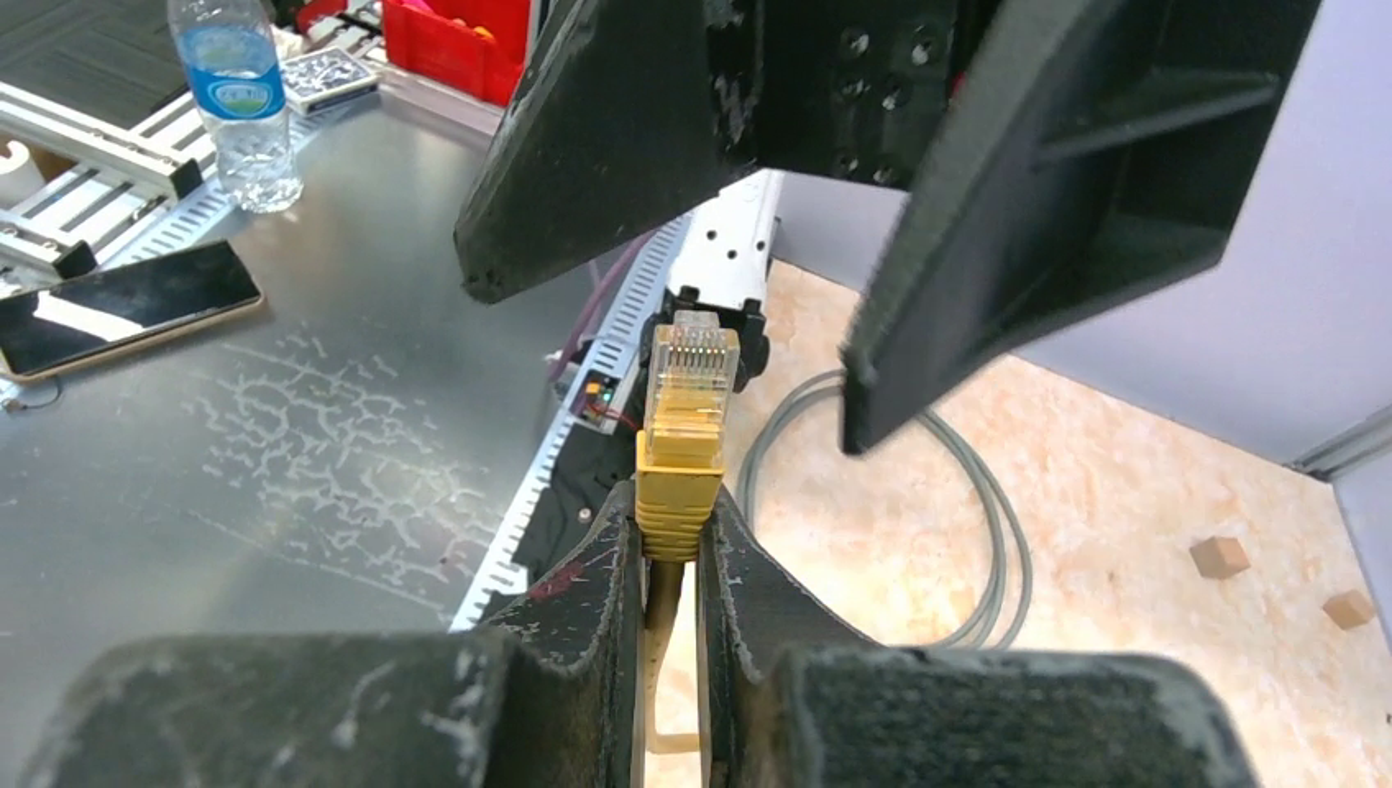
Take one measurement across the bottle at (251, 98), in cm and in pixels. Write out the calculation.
True size ≈ 6.2 cm
Edges: (201, 111), (283, 90)
Size in pixels = √((283 - 201)² + (111 - 90)²) = 85 px
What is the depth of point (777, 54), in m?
0.143
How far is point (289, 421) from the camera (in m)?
0.529
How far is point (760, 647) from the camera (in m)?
0.070
